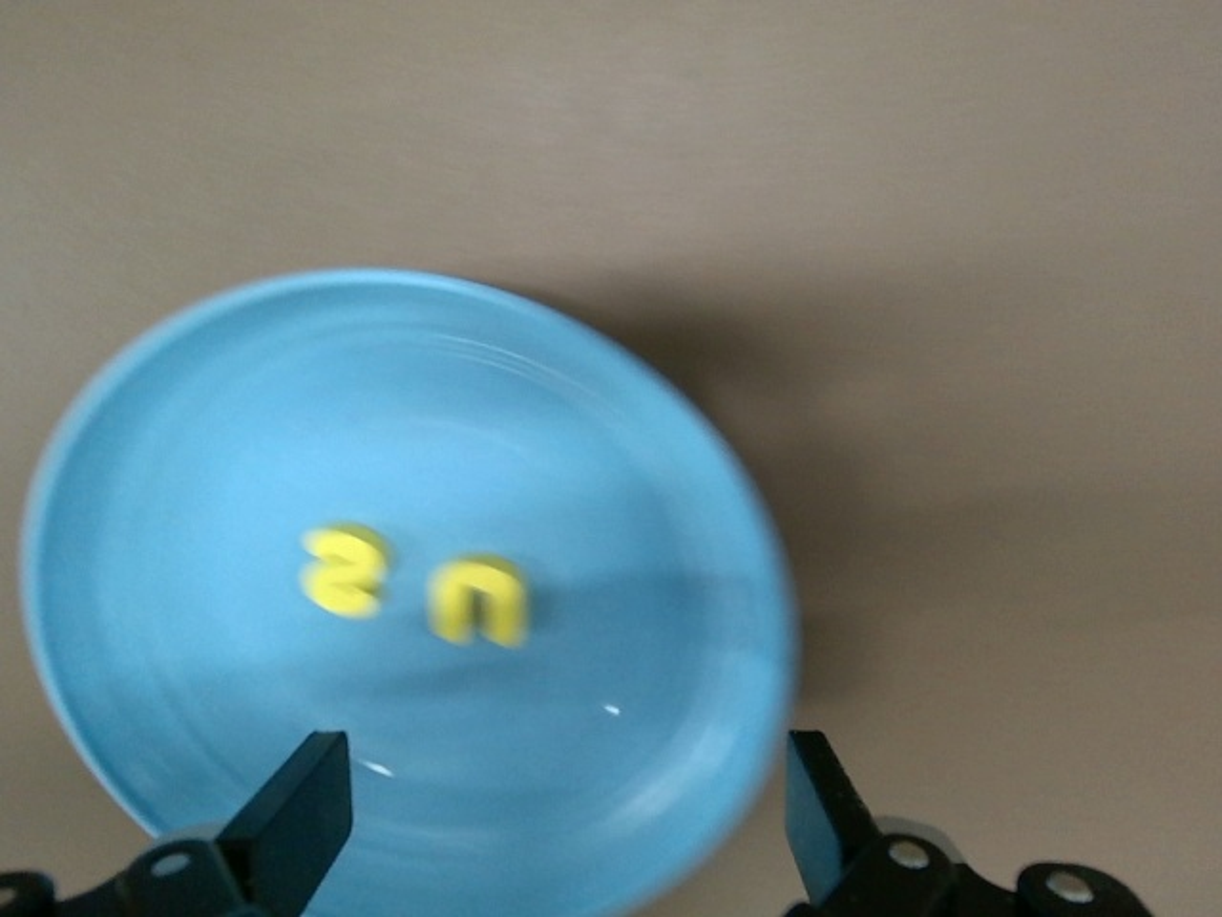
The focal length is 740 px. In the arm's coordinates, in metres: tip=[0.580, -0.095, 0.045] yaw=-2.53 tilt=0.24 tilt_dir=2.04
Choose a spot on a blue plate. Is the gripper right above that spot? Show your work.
Blue plate: pixel (631, 478)
Spot straight below the gripper: (585, 639)
Offset right in the picture ≈ 0.014 m
Offset up in the picture ≈ 0.049 m
Picture right, in the arm's axes = (cos(yaw), sin(yaw)) = (cos(-2.53), sin(-2.53)) = (-0.819, -0.574)
Picture up, in the arm's axes = (-sin(yaw), cos(yaw)) = (0.574, -0.819)
Move = offset right × picture right + offset up × picture up = 0.014 × (-0.819, -0.574) + 0.049 × (0.574, -0.819) = (0.017, -0.048) m
Goal = tip + move = (0.580, -0.095) + (0.017, -0.048) = (0.597, -0.143) m
Length of the move = √(0.017² + (-0.048)²) = 0.051 m
Lined up (within 0.02 m)? 0.051 ≥ 0.02, so no
